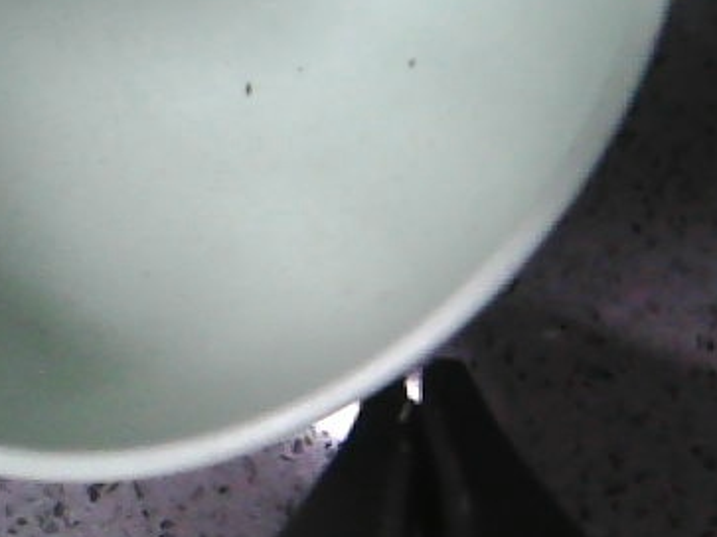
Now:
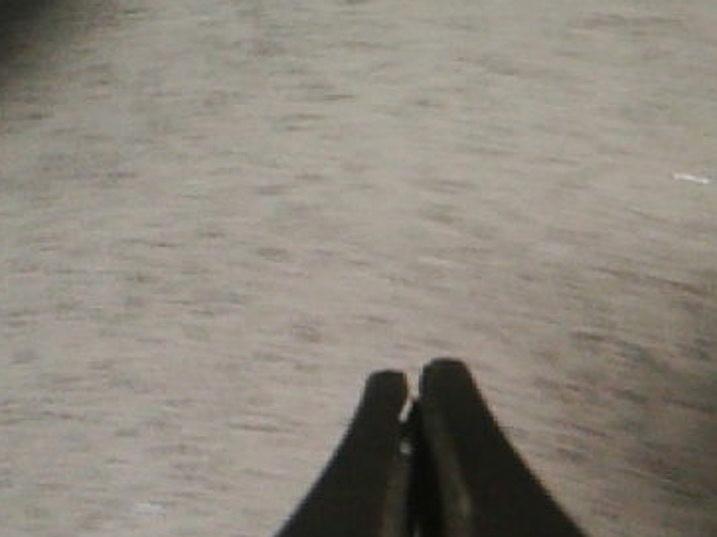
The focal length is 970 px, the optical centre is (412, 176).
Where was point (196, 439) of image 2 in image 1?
out of view
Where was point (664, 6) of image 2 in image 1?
out of view
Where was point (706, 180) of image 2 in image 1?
out of view
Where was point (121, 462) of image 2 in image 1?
out of view
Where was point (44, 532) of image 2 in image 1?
out of view
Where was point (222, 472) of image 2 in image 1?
out of view
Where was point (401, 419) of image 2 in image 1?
on the gripper
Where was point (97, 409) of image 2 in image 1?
out of view
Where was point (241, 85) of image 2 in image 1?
out of view
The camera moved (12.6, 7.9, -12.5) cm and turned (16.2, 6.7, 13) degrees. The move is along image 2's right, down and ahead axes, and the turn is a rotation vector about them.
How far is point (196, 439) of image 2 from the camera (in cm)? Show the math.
Same point in image 1: out of view, so can't triangulate
Depth by eye ~ 21.9 cm
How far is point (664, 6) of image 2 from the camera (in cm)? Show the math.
Same point in image 1: out of view, so can't triangulate
Depth by eye ~ 23.6 cm
